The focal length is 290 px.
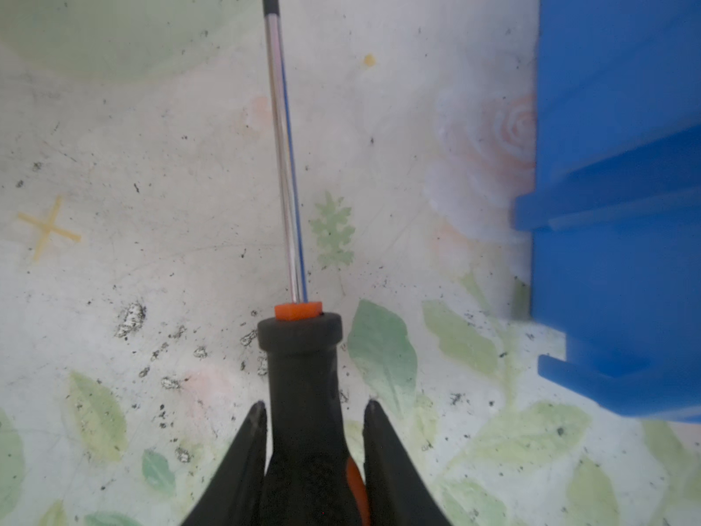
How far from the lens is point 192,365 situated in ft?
0.442

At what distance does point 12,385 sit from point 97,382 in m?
0.040

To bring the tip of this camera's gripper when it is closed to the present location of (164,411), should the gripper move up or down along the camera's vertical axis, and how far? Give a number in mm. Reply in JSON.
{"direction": "down", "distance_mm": 18}

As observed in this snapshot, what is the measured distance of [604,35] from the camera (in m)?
0.119

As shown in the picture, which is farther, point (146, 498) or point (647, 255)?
point (146, 498)

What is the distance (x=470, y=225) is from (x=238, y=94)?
131mm

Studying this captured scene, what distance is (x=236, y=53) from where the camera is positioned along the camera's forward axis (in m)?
0.141

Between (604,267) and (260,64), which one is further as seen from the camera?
(260,64)

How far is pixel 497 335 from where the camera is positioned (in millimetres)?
154

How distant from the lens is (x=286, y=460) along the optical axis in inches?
2.82

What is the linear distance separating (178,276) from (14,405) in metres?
0.095

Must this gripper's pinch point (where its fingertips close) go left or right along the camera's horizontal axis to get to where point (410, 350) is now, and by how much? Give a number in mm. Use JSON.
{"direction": "right", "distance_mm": 40}

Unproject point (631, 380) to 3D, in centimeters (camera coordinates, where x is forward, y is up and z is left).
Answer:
(9.5, -3.1, -7.9)

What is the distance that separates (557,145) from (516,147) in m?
0.019

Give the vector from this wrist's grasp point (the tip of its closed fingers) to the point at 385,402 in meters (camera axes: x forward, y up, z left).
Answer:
(0.051, -0.014, -0.028)

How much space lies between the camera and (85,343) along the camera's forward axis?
5.06 inches

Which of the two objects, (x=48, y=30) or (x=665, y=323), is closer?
(x=665, y=323)

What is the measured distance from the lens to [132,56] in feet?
0.441

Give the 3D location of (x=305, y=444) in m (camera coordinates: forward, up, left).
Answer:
(0.072, -0.041, 0.011)

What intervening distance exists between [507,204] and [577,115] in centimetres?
4.1

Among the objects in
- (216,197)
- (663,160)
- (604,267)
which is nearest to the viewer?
(663,160)

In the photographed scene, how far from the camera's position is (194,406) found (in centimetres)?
13.5

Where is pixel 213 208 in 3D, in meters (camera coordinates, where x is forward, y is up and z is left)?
(0.138, 0.025, 0.068)

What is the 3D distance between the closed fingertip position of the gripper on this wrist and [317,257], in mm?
71

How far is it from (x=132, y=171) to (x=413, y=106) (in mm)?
143

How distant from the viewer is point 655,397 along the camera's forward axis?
9.0 cm

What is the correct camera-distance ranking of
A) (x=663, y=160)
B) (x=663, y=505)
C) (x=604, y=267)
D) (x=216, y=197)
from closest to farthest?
(x=663, y=160) → (x=604, y=267) → (x=216, y=197) → (x=663, y=505)
